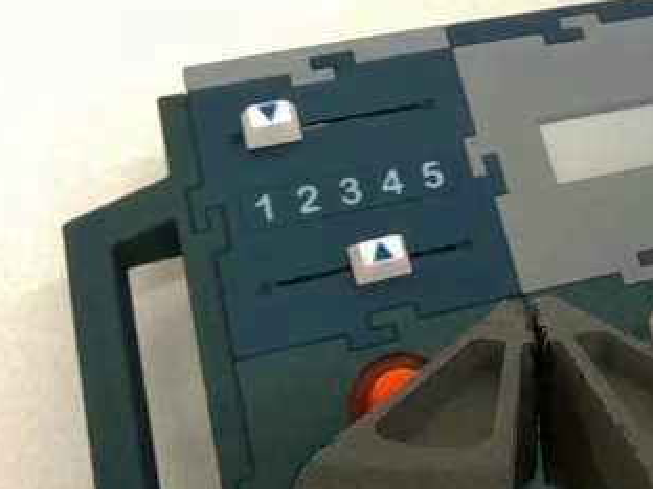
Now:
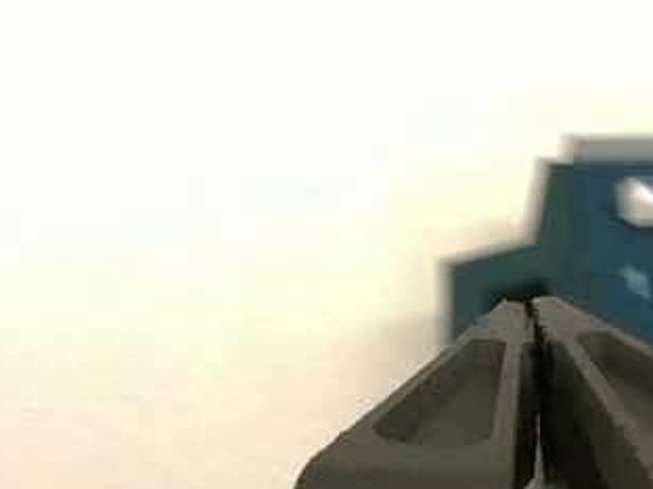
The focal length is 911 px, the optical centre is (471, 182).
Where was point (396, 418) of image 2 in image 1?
on the gripper
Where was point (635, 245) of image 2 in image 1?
[255, 170]
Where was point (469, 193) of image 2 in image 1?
[120, 131]
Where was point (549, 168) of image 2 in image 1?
[160, 104]
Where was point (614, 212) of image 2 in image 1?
[235, 139]
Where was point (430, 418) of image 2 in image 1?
on the gripper
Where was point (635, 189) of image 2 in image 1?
[246, 113]
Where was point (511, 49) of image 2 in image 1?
out of view
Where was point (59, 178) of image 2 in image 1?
out of view
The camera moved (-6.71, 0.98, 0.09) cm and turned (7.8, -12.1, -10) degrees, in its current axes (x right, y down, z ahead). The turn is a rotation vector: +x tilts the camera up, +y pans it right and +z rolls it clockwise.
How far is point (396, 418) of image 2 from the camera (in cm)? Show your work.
Same point in image 1: it moves with the camera, so can't triangulate
Estimated depth ≈ 9.4 cm
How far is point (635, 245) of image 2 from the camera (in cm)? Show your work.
Same point in image 1: (255, 170)
Lens distortion: small
Without the rotation = (255, 170) rotated by (-7.8, 12.1, 10) degrees = (445, 273)
Parallax in x = 445 - 635 = -190 px
Pixels from centre = 445 - 471 = -26 px
Depth = (focal length * move right - pixels from centre * move ahead) / parallax = (911 * (-6.71) - (-26) * 0.09) / (-190) = (-6112.81 - (-2.34)) / (-190) = -6110.47 / (-190) = 32.2 cm
